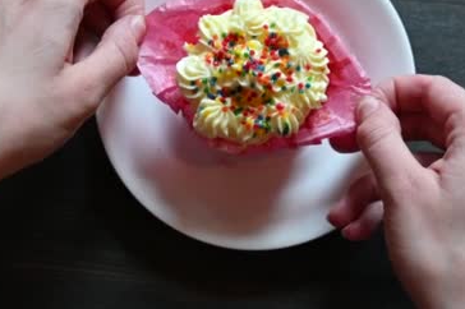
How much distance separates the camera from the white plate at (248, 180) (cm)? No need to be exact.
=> 50 cm.
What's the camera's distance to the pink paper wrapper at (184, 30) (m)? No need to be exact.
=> 0.49 m.
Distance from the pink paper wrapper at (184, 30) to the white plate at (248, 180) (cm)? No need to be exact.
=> 8 cm.
